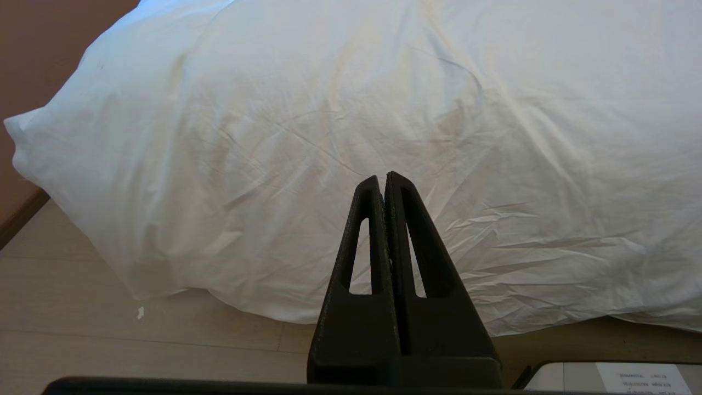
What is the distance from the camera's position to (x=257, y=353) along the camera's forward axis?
2.490 ft

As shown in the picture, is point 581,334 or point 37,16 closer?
point 581,334

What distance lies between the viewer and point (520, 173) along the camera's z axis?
0.395 m

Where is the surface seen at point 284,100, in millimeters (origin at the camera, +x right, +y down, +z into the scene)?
(-82, -120, 420)

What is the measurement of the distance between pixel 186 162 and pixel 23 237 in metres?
0.946

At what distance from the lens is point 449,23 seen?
0.434 meters

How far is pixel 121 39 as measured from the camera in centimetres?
47.9

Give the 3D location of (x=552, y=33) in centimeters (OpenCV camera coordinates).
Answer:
(22.9, -19.4, 41.0)

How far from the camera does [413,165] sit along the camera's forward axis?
0.413 m

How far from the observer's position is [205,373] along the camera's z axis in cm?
74.7

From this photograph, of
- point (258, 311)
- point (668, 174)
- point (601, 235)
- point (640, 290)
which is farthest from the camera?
point (258, 311)

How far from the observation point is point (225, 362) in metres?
0.753

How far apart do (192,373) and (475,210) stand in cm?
68.2

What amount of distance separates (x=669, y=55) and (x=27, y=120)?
80.5 cm

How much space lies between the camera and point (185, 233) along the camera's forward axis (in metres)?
0.501

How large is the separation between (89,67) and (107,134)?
9.3 cm

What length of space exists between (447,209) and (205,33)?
0.382m

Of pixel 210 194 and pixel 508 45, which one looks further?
pixel 210 194

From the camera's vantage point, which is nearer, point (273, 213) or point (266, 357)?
point (273, 213)

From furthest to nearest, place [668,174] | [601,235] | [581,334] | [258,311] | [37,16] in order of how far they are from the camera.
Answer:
1. [37,16]
2. [581,334]
3. [258,311]
4. [601,235]
5. [668,174]

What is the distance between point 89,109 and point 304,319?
41.6 centimetres

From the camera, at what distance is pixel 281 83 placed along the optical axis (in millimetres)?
421

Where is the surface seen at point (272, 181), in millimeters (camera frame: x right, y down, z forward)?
(-100, -25, 443)
